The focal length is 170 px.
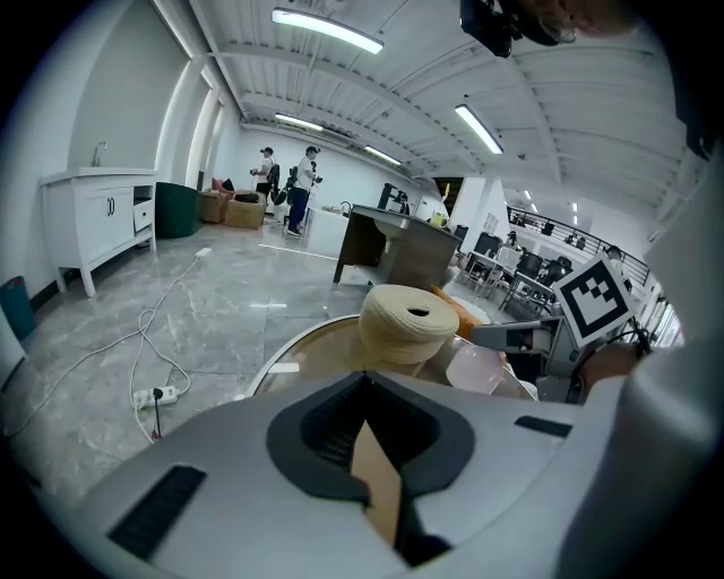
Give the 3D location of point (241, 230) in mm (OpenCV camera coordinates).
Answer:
(-2010, -994, 2479)

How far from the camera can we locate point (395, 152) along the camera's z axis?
152.20 inches

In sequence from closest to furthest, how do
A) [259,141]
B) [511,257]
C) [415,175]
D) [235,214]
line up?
1. [235,214]
2. [511,257]
3. [259,141]
4. [415,175]

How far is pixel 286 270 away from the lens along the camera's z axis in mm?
1590

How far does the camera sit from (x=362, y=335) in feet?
1.032

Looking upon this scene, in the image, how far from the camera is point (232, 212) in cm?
239.5

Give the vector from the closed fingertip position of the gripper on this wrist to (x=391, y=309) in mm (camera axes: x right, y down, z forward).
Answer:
(44, -19, 169)

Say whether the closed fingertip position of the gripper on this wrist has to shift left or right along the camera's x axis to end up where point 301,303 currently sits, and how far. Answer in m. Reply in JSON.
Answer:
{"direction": "left", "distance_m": 0.425}

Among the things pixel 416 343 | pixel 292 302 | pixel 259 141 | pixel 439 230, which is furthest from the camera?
pixel 259 141

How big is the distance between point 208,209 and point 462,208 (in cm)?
569.6

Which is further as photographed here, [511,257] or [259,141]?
[259,141]

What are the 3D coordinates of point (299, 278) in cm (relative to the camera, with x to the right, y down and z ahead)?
(-56.3, -9.1, 152.5)

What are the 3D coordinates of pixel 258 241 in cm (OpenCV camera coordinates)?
(-144.1, -67.0, 217.3)

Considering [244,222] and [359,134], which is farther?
[359,134]

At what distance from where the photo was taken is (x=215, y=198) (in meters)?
2.137

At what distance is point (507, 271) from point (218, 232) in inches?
213.53

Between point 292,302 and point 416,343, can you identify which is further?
point 292,302

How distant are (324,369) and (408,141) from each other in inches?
200.55

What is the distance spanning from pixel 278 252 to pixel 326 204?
10.838ft

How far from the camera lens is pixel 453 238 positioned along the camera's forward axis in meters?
0.958

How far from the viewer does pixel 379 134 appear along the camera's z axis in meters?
3.419

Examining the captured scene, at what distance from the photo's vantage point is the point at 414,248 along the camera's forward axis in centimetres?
88.9

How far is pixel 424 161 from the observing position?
164.75 inches

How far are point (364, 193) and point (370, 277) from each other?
4.265 metres

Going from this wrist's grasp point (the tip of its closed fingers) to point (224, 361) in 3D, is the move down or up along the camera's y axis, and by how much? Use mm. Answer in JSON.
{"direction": "down", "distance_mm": 260}

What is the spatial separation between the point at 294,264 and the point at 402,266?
4.318 ft

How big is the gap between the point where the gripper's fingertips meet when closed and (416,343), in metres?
0.190
